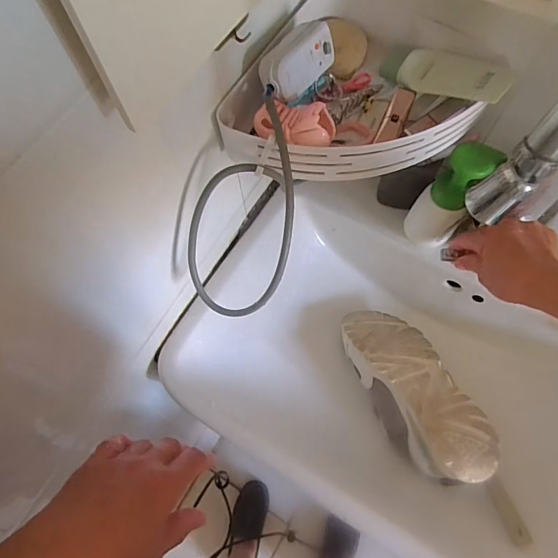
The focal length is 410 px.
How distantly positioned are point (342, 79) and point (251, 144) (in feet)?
0.469

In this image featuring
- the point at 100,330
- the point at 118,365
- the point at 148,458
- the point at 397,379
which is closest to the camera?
the point at 148,458

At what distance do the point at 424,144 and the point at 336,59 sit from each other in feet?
0.448

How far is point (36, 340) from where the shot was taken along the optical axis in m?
0.378

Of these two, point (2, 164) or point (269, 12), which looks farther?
point (269, 12)

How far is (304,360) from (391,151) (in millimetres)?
358

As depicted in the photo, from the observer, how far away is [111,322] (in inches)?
17.54

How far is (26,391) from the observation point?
419 mm

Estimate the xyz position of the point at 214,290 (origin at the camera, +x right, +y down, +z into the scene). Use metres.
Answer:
(-0.088, 0.016, 0.563)

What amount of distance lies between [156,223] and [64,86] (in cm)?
16.8

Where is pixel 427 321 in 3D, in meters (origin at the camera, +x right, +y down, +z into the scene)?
(0.246, 0.071, 0.681)

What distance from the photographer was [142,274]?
430 millimetres

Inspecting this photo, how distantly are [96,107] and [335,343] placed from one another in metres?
0.494

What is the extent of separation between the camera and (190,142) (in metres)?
0.380

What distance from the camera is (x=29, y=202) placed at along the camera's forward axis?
25.5 centimetres

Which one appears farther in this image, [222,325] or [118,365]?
[222,325]

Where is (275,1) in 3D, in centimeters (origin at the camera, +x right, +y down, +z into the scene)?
(-0.3, -26.8, 39.7)

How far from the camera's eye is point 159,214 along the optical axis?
0.393 m

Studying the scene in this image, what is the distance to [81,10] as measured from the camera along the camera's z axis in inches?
9.75

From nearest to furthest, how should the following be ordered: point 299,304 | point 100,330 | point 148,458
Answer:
point 148,458, point 100,330, point 299,304

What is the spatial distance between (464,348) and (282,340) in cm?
28.5

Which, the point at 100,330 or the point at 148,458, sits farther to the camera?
the point at 100,330

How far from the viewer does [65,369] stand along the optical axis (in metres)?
0.441
